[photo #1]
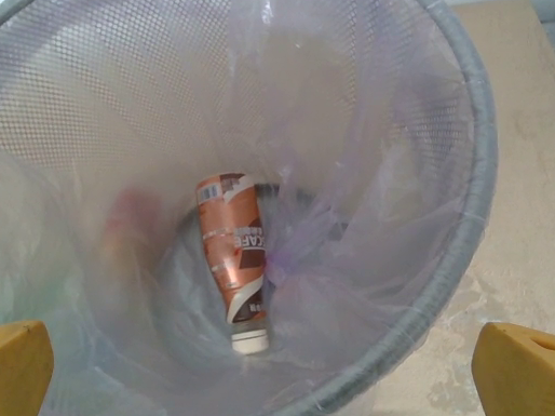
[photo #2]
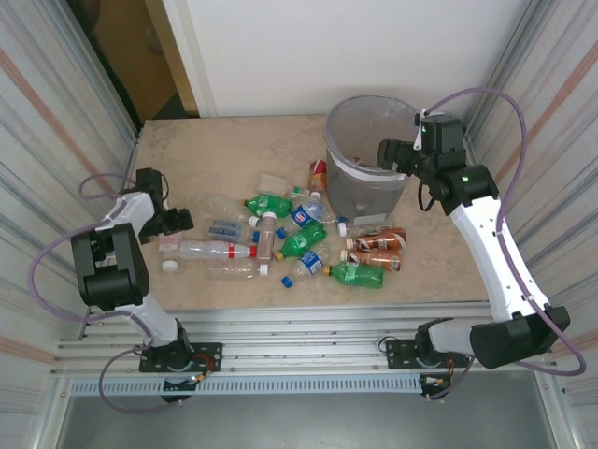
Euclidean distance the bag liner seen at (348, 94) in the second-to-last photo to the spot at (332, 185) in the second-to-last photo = 9.7 centimetres.
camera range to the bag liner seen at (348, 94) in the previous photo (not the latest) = 27.1 centimetres.
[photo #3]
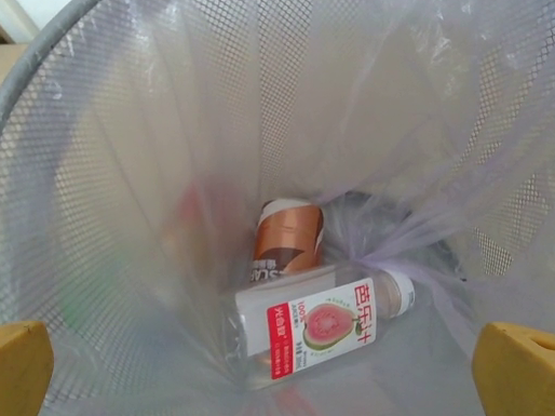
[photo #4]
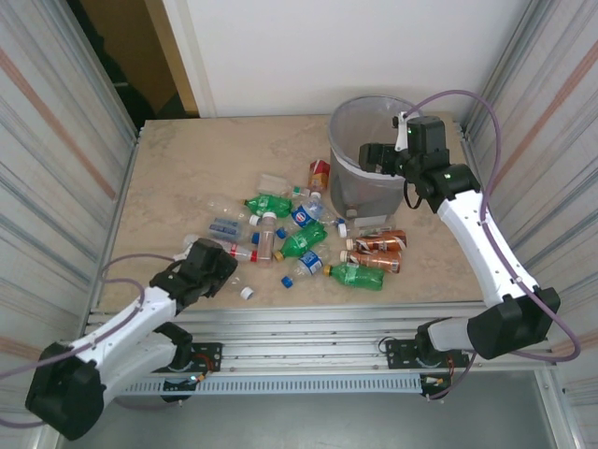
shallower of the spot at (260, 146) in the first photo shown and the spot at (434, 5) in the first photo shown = The spot at (434, 5) in the first photo shown.
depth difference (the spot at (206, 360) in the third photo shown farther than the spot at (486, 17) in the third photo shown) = 8.2 centimetres.
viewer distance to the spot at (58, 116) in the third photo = 17.6 centimetres.
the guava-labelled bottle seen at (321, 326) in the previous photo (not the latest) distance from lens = 29.1 centimetres.
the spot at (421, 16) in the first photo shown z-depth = 19.0 centimetres.
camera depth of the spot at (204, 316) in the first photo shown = 39.6 centimetres.
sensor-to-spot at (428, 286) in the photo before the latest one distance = 32.4 centimetres.
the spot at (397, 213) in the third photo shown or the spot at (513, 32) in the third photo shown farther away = The spot at (397, 213) in the third photo shown.
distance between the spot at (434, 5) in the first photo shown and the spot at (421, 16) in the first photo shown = 0.9 centimetres.
